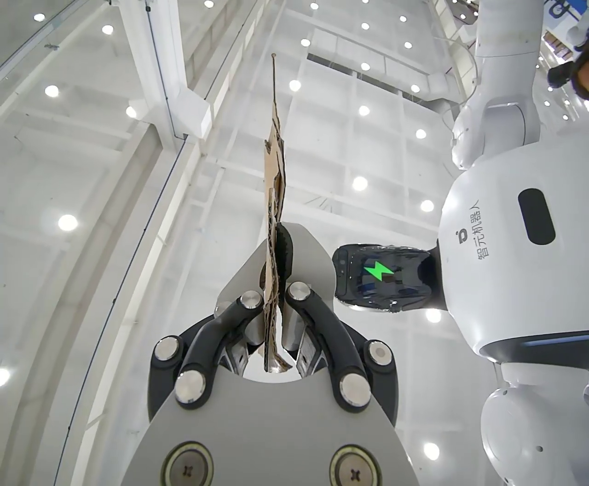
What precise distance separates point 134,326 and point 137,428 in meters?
1.231

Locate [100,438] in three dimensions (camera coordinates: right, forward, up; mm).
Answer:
(-2108, 2481, -2415)

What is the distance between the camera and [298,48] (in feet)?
13.496

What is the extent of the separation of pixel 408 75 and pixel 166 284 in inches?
233.60

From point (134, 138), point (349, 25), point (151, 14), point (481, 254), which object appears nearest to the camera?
point (481, 254)

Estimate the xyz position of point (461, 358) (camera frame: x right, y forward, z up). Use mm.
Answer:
(2933, 3208, -1901)

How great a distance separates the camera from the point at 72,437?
2223 mm

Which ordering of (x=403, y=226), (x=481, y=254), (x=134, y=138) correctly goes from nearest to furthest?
(x=481, y=254)
(x=134, y=138)
(x=403, y=226)

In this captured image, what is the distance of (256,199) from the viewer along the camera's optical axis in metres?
3.414

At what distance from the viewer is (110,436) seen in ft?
8.348

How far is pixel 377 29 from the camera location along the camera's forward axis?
4.404 metres

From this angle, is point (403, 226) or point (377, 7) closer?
point (403, 226)

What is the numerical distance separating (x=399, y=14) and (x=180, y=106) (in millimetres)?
5588

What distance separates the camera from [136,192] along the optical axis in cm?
326.9

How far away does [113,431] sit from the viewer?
8.408 ft

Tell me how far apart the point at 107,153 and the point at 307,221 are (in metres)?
3.009

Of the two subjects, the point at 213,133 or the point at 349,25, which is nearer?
the point at 213,133

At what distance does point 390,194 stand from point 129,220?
414.5 cm

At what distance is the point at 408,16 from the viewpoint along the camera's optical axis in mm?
4554

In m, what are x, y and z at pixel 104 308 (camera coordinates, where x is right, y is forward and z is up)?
(-2.180, 2.773, -0.896)

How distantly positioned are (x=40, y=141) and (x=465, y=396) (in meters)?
7.314

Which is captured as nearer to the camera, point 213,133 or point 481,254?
point 481,254

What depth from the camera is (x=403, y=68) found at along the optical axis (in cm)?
422.5
